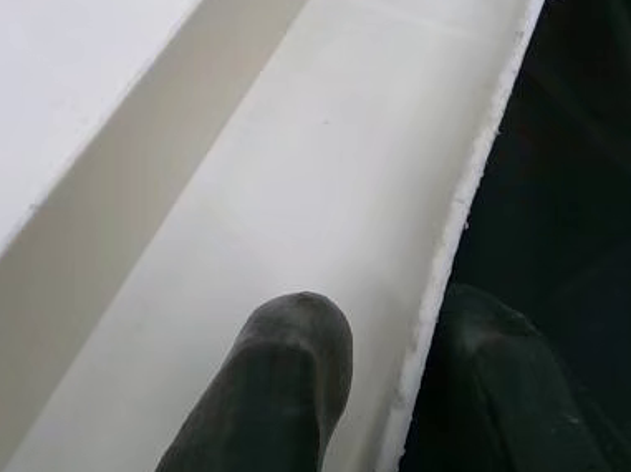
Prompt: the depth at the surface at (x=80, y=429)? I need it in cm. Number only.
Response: 13.5

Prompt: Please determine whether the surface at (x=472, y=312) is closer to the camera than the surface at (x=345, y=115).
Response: yes

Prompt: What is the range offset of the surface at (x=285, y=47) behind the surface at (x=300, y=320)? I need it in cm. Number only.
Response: 12.3

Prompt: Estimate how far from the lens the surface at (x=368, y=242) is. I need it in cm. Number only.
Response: 15.6

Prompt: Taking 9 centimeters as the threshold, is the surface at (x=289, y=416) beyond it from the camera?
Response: no

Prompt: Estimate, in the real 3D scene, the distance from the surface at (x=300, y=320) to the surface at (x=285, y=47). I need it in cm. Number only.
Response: 14.0

